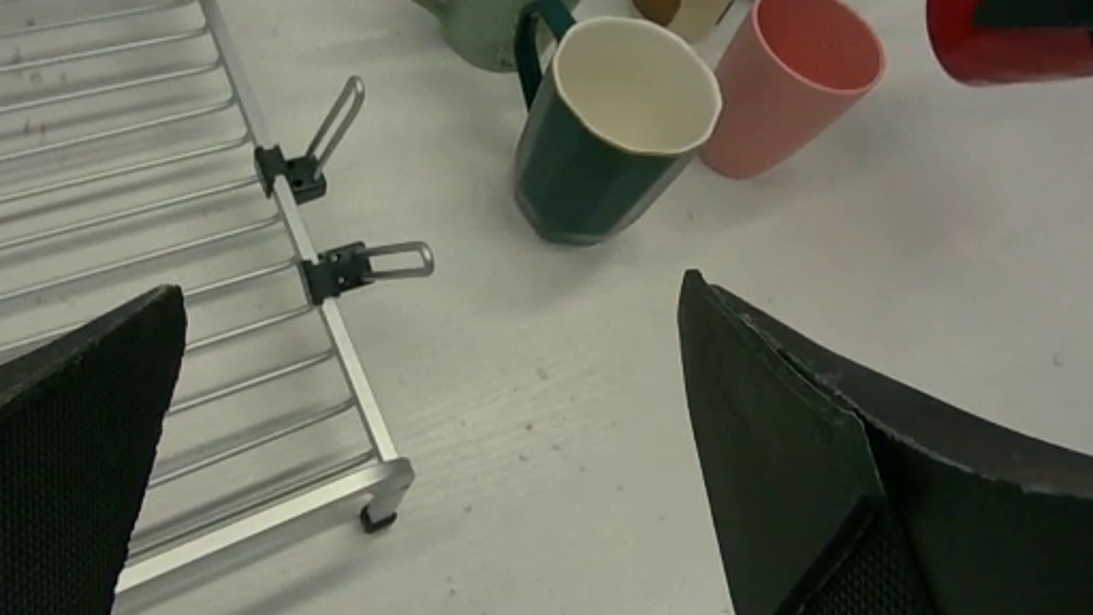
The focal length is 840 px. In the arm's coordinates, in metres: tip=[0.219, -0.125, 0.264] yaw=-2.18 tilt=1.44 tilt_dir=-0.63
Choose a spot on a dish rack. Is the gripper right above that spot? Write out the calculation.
Dish rack: at (24, 133)
Where the gripper would land: (328, 580)
Error right in the image: about -0.178 m
Error up in the image: about 0.206 m
Image right, in the arm's axes = (cos(yaw), sin(yaw)) = (cos(-2.18), sin(-2.18)) = (-0.572, -0.820)
Image up, in the arm's axes = (-sin(yaw), cos(yaw)) = (0.820, -0.572)
Move = error right * image right + error up * image up = -0.178 * (-0.572, -0.820) + 0.206 * (0.820, -0.572) = (0.271, 0.028) m
New position = tip + move = (0.219, -0.125) + (0.271, 0.028) = (0.490, -0.097) m
Length of the move = sqrt(0.271^2 + 0.028^2) = 0.272 m
Lined up (within 0.02 m)? 0.272 >= 0.02, so no
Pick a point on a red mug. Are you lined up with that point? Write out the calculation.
Red mug: at (983, 54)
Where the gripper would land: (328, 580)
Error right in the image: about 0.323 m
Error up in the image: about 0.256 m
Image right, in the arm's axes = (cos(yaw), sin(yaw)) = (cos(-2.18), sin(-2.18)) = (-0.572, -0.820)
Image up, in the arm's axes = (-sin(yaw), cos(yaw)) = (0.820, -0.572)
Move = error right * image right + error up * image up = 0.323 * (-0.572, -0.820) + 0.256 * (0.820, -0.572) = (0.025, -0.411) m
New position = tip + move = (0.219, -0.125) + (0.025, -0.411) = (0.244, -0.536) m
Length of the move = sqrt(0.025^2 + (-0.411)^2) = 0.412 m
Lined up (within 0.02 m)? 0.412 >= 0.02, so no
